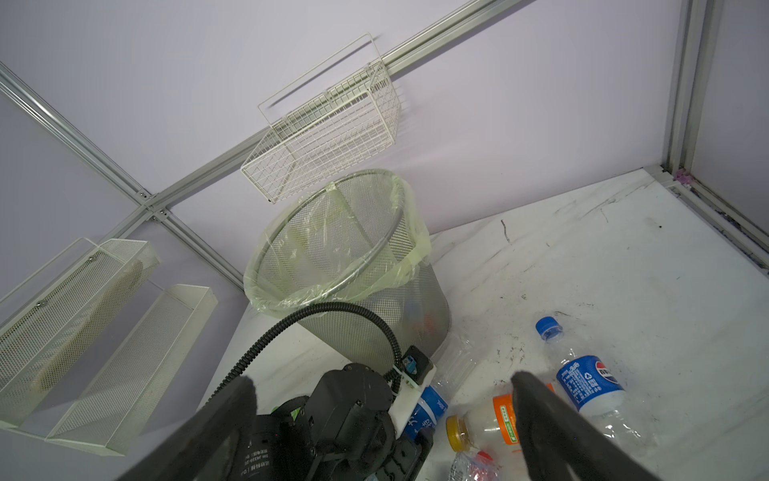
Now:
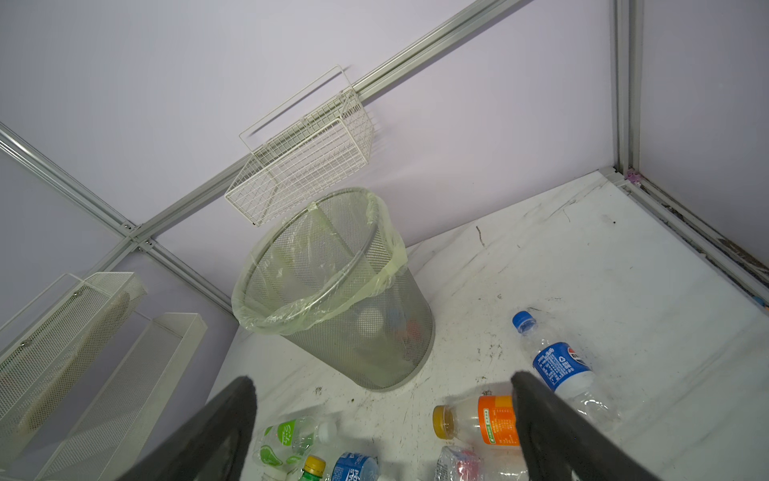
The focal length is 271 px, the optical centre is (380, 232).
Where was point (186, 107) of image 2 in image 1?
[205, 72]
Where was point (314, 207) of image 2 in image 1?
[332, 187]
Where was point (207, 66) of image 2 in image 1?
[228, 28]
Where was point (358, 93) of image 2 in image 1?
[387, 66]
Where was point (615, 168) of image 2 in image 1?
[663, 167]
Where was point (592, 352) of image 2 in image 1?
[628, 367]
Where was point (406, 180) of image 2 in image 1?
[430, 166]
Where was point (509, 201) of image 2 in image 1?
[539, 196]
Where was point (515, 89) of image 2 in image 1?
[561, 71]
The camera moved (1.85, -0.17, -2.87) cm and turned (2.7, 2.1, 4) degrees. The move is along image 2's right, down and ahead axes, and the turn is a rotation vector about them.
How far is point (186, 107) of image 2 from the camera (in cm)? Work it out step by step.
Same point in image 1: (205, 72)
Lens distortion: small, but non-square pixels can throw off triangulation
Depth ~ 55.9 cm
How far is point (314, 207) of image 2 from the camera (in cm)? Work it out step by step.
Same point in image 1: (332, 187)
Lens distortion: small
With the camera's turn undone = (332, 187) rotated by (-2.7, -2.1, -4) degrees = (319, 204)
Shift in x = 319 - 314 = 5 px, too small to triangulate
Depth ~ 53.0 cm
